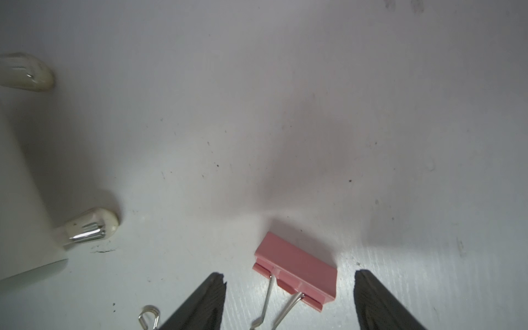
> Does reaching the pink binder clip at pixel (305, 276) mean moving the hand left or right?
right
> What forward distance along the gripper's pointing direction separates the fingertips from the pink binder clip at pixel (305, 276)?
1.0 cm
